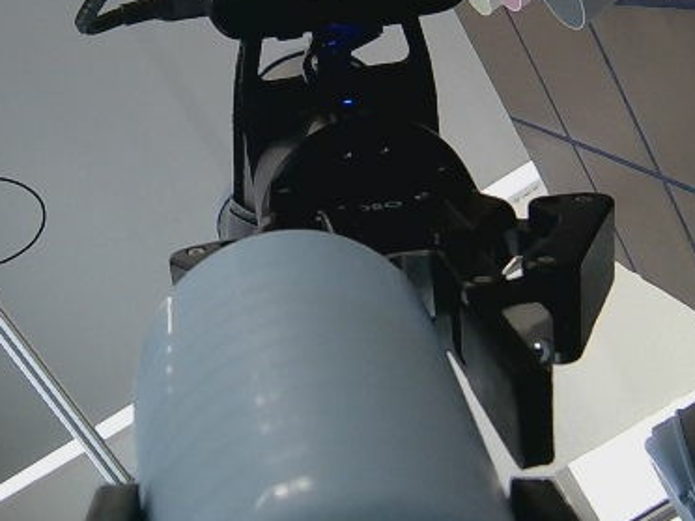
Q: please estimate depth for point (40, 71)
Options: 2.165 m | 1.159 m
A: 2.165 m
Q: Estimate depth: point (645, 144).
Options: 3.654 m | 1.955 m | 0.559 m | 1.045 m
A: 1.045 m
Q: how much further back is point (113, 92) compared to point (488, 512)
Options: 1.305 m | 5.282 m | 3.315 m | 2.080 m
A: 2.080 m
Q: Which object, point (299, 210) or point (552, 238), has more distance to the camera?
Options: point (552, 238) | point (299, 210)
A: point (299, 210)
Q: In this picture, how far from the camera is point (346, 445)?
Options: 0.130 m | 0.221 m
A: 0.130 m
